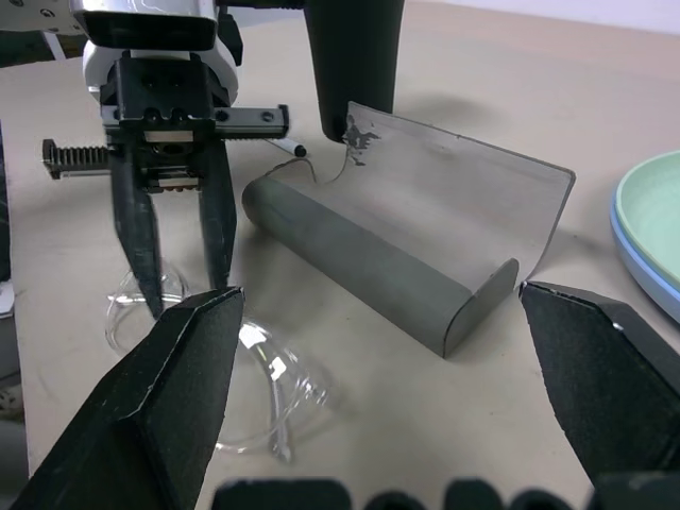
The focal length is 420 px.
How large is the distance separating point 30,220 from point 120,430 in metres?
0.280

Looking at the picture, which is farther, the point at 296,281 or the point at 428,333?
the point at 296,281

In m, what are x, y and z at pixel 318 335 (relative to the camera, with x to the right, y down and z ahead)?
(-0.008, 0.038, 0.194)

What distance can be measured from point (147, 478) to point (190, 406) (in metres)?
0.012

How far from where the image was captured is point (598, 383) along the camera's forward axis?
0.238ft

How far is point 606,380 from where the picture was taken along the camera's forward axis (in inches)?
2.78

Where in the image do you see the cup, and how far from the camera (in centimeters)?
(354, 58), 27.1 centimeters

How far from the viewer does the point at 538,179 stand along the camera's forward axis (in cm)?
19.2

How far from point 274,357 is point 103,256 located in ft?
0.423

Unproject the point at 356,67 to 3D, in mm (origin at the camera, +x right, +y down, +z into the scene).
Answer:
(14, -122, 274)

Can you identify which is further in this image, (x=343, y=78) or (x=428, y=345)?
(x=343, y=78)

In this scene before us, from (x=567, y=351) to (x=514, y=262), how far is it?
114mm

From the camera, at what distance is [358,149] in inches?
10.68

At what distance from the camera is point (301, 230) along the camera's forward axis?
20.8 centimetres

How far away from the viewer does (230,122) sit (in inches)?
7.12

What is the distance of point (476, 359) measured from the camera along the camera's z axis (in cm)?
17.9

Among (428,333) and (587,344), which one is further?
(428,333)

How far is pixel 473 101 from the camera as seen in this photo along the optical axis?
0.373m
